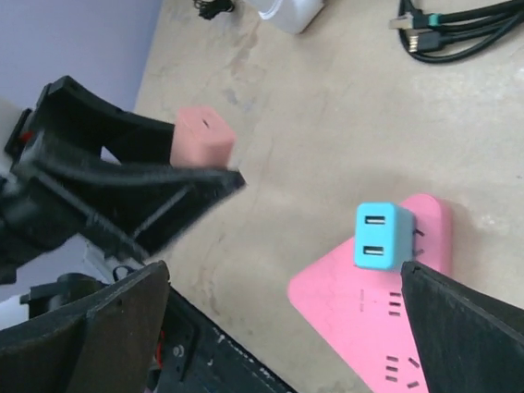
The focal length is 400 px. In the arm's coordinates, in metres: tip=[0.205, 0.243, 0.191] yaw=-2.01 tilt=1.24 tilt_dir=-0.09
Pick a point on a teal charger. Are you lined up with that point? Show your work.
Teal charger: at (384, 218)
Spot straight below the gripper: (472, 286)
Gap right in the image ≈ -0.016 m
Gap up in the image ≈ 0.037 m
Image right, in the arm's axes = (cos(yaw), sin(yaw)) = (cos(-2.01), sin(-2.01)) = (-0.425, -0.905)
Image up, in the arm's axes = (-sin(yaw), cos(yaw)) = (0.905, -0.425)
Move = gap right × image right + gap up × image up = -0.016 × (-0.425, -0.905) + 0.037 × (0.905, -0.425) = (0.040, -0.001) m
Goal = tip + move = (0.205, 0.243) + (0.040, -0.001) = (0.245, 0.242) m
Distance to move = √(0.040² + (-0.001)²) = 0.040 m
Lined up (within 0.02 m)? 0.040 ≥ 0.02, so no
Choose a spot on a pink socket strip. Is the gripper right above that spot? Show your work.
Pink socket strip: at (347, 297)
Spot straight below the gripper: (472, 286)
Gap right in the image ≈ -0.074 m
Gap up in the image ≈ -0.006 m
Image right, in the arm's axes = (cos(yaw), sin(yaw)) = (cos(-2.01), sin(-2.01)) = (-0.425, -0.905)
Image up, in the arm's axes = (-sin(yaw), cos(yaw)) = (0.905, -0.425)
Move = gap right × image right + gap up × image up = -0.074 × (-0.425, -0.905) + (-0.006) × (0.905, -0.425) = (0.026, 0.070) m
Goal = tip + move = (0.205, 0.243) + (0.026, 0.070) = (0.231, 0.313) m
Distance to move = √(0.026² + 0.070²) = 0.075 m
Lined up (within 0.02 m)? 0.075 ≥ 0.02, so no
